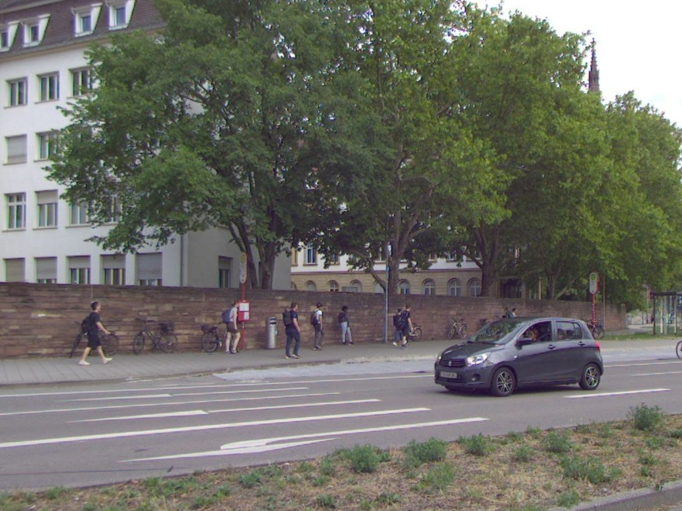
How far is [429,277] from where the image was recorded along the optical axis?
233ft

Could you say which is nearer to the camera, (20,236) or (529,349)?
(529,349)

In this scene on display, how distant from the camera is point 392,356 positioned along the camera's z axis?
21945 mm

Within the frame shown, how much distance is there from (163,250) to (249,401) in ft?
76.5

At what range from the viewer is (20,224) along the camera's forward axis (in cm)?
3658

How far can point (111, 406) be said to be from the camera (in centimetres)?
1020

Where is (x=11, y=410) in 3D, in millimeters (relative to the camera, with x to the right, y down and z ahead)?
(-4888, 2221, 9778)

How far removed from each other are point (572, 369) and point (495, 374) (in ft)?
6.09

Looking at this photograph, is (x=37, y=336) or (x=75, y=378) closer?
(x=75, y=378)

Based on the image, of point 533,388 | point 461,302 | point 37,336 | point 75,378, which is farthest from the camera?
point 461,302

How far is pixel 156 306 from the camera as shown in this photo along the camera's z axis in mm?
22834

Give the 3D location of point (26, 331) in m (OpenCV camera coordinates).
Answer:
(-9.63, 2.26, 20.31)

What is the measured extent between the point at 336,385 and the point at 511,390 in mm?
3501

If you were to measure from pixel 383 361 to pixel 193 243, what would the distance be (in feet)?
51.1

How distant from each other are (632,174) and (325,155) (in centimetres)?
2231

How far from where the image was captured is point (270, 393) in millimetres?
11763

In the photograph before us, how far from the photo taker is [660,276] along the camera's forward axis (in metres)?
57.0

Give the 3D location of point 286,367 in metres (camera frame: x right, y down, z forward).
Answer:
(-1.55, 3.10, 18.63)

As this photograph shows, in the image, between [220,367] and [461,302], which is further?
[461,302]

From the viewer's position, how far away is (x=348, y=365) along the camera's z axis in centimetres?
1949

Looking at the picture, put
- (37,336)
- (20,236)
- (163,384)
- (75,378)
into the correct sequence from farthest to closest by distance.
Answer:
(20,236)
(37,336)
(75,378)
(163,384)

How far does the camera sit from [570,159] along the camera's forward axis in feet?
87.7

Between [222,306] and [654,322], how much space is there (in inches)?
1337
